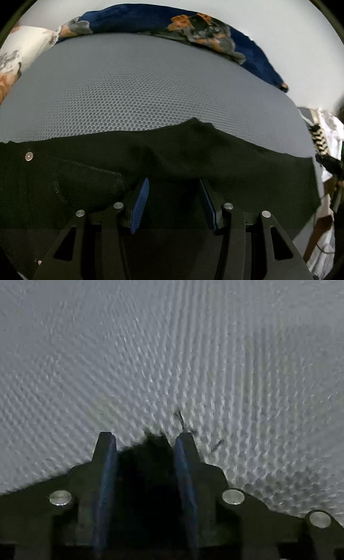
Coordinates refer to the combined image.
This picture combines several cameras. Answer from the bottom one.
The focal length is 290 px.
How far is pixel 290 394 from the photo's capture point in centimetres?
16.6

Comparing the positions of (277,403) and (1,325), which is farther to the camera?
(1,325)

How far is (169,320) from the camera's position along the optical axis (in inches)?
7.42

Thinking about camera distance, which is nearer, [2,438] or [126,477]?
[126,477]

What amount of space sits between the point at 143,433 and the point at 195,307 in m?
0.092

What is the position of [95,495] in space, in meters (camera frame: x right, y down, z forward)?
(-0.022, 0.023, 0.085)

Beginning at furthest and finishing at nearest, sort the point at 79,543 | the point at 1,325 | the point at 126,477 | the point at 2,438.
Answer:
the point at 1,325 > the point at 2,438 > the point at 126,477 > the point at 79,543

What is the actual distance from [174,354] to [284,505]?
11.2 centimetres

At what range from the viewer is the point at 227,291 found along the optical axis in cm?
18.9

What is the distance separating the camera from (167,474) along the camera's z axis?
154 mm

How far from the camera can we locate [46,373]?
0.189m

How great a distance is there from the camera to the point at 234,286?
19.0 cm

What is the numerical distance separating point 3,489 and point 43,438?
0.046m

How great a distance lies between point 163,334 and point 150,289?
0.042 meters

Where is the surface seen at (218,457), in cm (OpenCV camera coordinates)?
(2.5, 2.1, 16.1)

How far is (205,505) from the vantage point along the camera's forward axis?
0.086m

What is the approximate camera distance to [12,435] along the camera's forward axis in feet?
0.589

